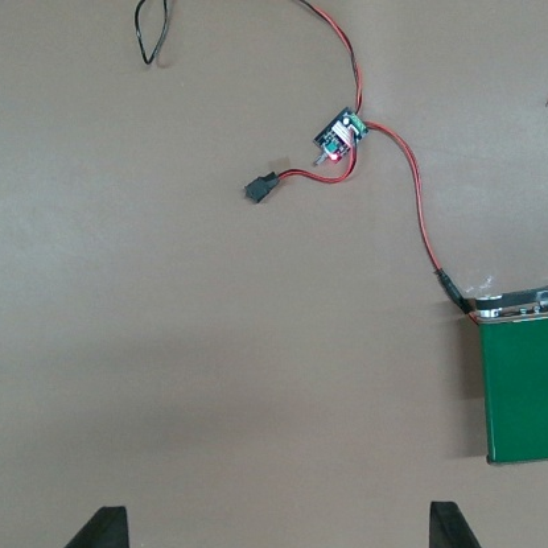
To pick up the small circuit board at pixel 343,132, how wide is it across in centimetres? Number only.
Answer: 3.3
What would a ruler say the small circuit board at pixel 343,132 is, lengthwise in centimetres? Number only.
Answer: 6.3
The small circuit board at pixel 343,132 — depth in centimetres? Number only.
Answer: 54.2
